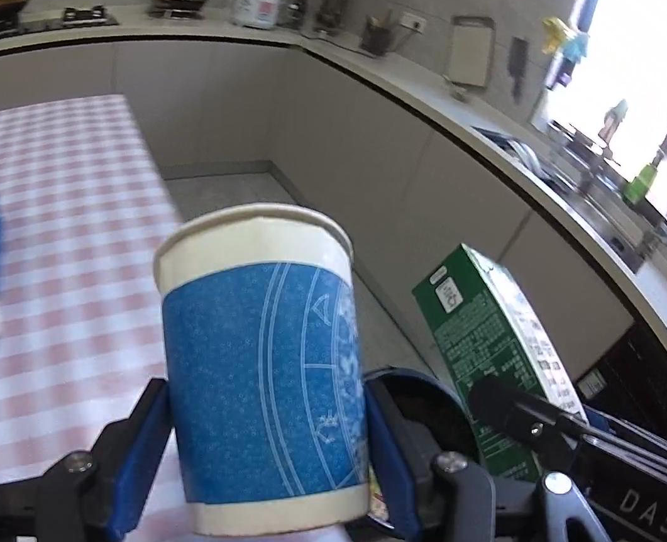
> the camera and the bin more than 20 centimeters apart? (yes/no)
yes
> camera distance: the spot at column 337, row 437 less than the spot at column 325, row 109? (yes/no)
yes
> Which is at less depth: the spot at column 460, row 288 or the spot at column 234, row 93?
spot at column 460, row 288
> At which pixel can you see the pink checked table, and how far away, in cm?
column 55, row 213, 26 centimeters
